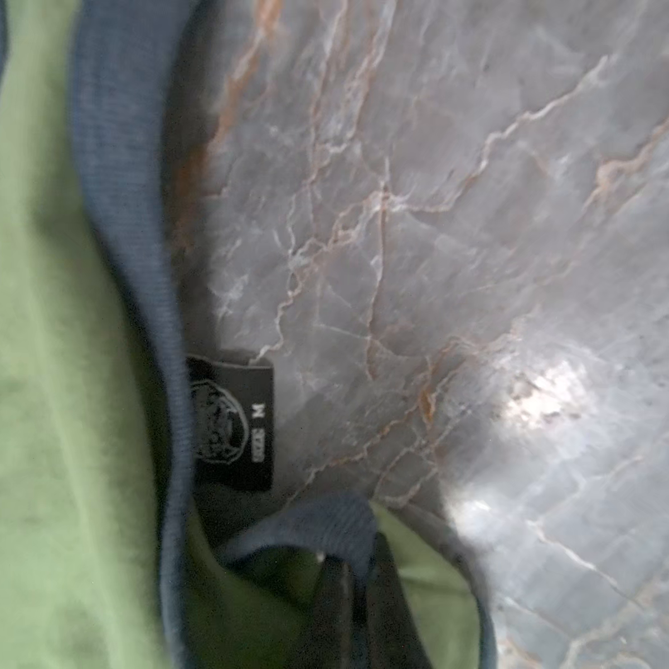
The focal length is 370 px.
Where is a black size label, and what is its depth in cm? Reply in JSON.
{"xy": [231, 388], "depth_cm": 11.4}
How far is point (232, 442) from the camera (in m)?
0.117
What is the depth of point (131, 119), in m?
0.085
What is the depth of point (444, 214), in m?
0.095
